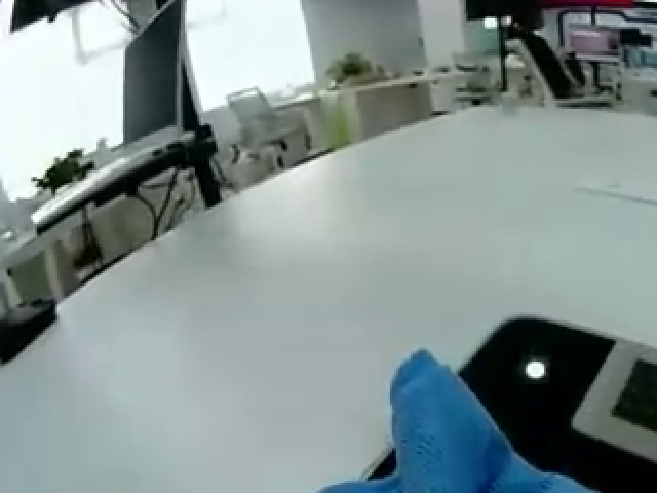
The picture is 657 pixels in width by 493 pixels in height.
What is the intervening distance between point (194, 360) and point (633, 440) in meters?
0.244

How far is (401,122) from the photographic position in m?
3.998

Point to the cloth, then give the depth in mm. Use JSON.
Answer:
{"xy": [458, 463], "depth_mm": 105}

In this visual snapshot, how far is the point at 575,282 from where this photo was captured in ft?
0.748

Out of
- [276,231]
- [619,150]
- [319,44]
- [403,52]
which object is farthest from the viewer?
[403,52]

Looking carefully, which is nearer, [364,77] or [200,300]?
[200,300]

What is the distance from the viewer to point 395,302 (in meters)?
0.256

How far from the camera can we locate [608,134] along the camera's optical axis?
58.5cm

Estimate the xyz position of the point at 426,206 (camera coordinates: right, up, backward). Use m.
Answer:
(0.090, 0.039, -0.401)

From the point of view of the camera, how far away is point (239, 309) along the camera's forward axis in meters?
0.306

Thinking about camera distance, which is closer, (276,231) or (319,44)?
(276,231)

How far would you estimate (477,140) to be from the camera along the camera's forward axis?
2.097ft

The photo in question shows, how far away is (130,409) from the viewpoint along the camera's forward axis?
0.232m

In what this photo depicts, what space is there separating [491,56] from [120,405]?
4.280m

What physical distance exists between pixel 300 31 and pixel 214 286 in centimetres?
570.8

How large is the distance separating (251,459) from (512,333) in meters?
0.137

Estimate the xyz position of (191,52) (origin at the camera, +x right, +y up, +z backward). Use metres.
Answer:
(-1.667, 2.305, -4.541)

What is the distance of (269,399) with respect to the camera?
0.206 metres
